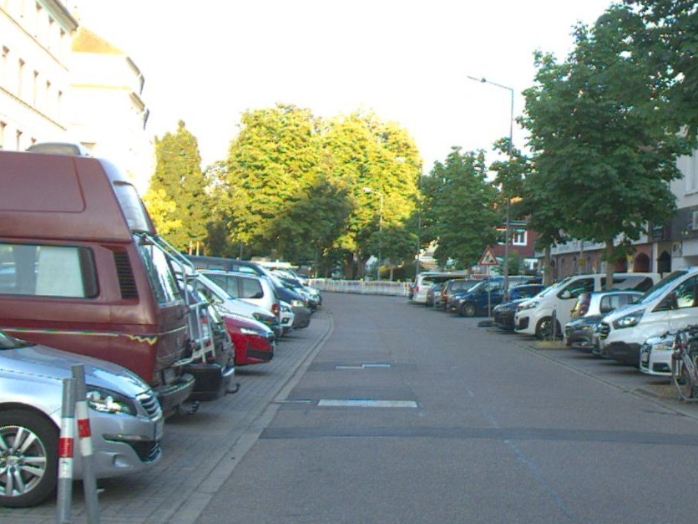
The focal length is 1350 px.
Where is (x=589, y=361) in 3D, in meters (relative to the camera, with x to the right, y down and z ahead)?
(5.35, 2.12, 29.75)

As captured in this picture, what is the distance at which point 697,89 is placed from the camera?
19.2m

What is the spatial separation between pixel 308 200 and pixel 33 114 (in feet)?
46.0

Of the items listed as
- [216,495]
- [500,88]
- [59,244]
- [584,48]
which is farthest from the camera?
[500,88]

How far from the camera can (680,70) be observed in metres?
22.4

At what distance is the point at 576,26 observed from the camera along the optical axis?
3496cm

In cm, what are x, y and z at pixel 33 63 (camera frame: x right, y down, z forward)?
(-1454, -876, 6368)

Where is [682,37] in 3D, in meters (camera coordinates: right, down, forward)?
(5.37, -3.44, 21.37)

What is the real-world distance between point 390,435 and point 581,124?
21498 mm

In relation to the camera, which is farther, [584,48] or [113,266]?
[584,48]

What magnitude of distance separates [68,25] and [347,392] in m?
55.4

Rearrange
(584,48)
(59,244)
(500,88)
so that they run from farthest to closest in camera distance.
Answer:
(500,88) > (584,48) > (59,244)

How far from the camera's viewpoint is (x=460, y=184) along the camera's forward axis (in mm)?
73518

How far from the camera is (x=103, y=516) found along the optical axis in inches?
354

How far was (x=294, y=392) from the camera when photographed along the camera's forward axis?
65.6 feet

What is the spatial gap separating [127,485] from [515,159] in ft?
133

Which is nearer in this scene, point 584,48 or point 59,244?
point 59,244

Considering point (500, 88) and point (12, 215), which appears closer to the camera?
point (12, 215)

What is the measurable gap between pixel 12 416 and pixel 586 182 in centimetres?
2646

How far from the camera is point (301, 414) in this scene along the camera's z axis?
16588 mm

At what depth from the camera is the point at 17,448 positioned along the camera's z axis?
8.98m

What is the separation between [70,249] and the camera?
11646 mm

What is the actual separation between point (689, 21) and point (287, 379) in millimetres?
8450
